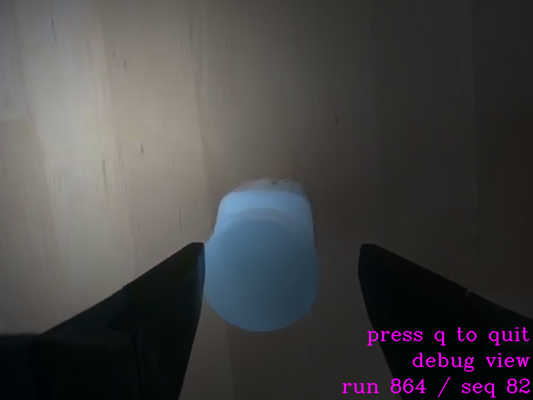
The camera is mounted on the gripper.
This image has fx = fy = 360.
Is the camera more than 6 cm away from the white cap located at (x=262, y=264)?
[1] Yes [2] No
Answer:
1
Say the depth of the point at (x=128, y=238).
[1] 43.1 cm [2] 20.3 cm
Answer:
2
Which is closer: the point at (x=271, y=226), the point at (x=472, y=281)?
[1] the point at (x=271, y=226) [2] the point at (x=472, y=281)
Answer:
1
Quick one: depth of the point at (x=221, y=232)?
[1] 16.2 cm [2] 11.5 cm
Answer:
2
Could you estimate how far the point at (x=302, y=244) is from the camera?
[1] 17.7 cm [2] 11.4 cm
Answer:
2
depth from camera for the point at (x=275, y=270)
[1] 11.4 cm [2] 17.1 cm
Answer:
1
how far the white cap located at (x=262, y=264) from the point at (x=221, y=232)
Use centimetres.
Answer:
1.6 cm.
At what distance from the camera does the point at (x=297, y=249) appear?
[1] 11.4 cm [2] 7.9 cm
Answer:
1
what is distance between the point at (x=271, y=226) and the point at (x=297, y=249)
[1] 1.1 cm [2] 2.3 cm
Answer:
1
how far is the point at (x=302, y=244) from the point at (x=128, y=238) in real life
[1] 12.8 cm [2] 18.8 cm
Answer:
1
